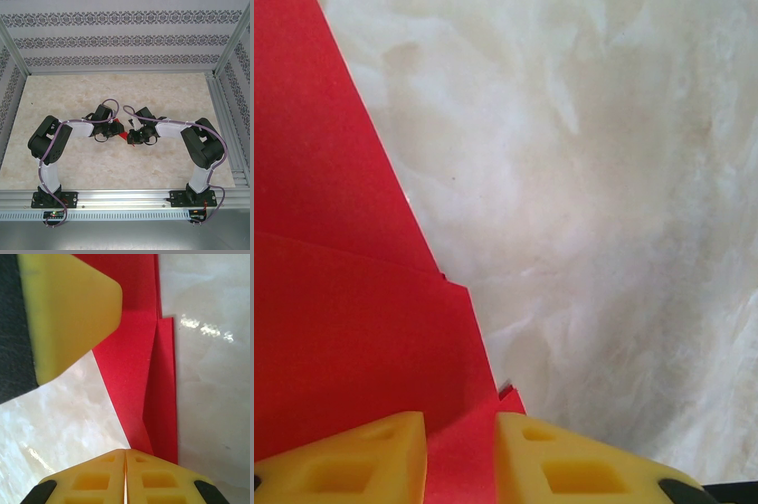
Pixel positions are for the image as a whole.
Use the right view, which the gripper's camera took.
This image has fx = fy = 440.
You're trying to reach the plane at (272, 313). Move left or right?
left
